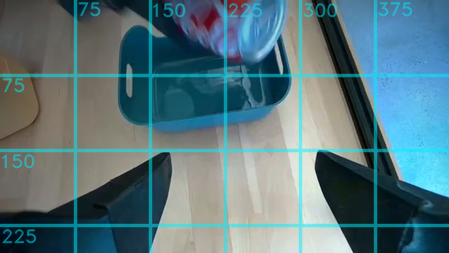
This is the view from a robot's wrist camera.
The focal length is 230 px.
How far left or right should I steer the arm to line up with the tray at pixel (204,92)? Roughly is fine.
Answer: 40 mm left.
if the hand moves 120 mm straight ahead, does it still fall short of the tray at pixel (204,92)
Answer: Yes.
